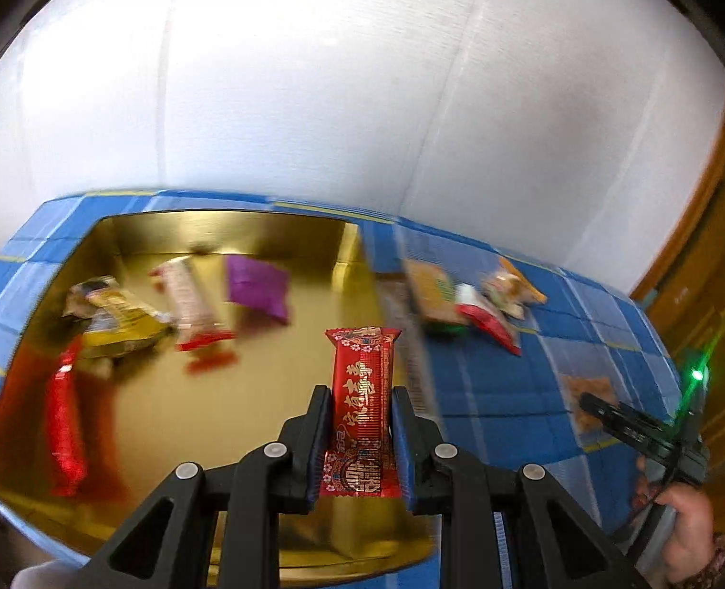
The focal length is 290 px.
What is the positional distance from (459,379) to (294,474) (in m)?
0.205

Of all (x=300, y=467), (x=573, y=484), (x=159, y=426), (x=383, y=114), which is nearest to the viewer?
(x=300, y=467)

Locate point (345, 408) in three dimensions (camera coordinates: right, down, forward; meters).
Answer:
(-0.006, 0.041, 0.101)

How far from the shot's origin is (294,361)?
219 millimetres

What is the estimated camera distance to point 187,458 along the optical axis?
142 millimetres

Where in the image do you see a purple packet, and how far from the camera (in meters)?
[258,287], 0.229 meters

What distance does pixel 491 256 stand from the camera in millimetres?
432

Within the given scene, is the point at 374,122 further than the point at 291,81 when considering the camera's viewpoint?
Yes

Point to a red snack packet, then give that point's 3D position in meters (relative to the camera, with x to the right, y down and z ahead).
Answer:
(360, 428), at (0.000, 0.047, 0.097)

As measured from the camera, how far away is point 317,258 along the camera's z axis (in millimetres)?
305

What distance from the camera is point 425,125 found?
35.9 centimetres

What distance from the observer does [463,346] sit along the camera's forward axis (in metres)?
0.271

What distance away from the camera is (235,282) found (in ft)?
0.722

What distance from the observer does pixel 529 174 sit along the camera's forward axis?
0.405 meters

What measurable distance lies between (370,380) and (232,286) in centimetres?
16.0

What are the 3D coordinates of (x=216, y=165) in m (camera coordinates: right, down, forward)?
(-0.216, -0.198, 0.372)

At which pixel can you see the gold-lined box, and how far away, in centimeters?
(264,413), 18.3 centimeters

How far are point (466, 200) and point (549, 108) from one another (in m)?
0.224

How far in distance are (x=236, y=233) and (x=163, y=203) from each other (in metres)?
0.180

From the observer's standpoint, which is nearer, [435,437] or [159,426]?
[435,437]
